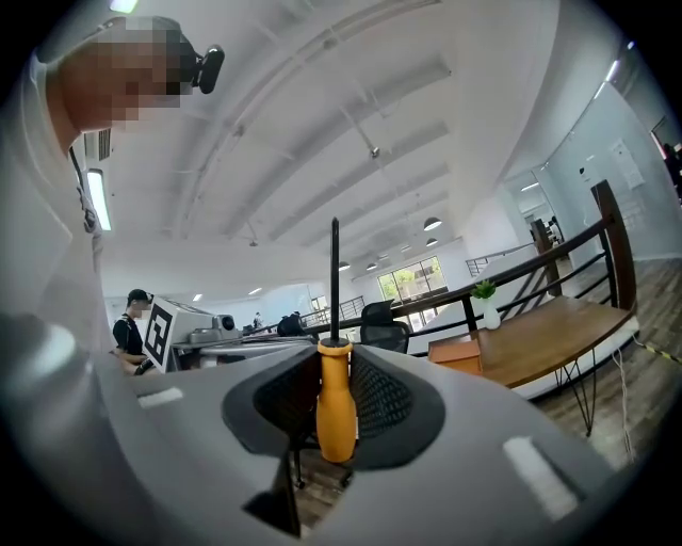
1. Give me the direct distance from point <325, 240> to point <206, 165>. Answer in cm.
489.6 cm.
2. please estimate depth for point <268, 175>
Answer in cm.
277.2 cm.
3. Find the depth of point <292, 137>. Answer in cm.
215.6 cm.
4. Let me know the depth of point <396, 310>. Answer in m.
1.223 m.
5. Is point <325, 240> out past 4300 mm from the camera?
Yes.
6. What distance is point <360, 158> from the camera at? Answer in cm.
312.8 cm.
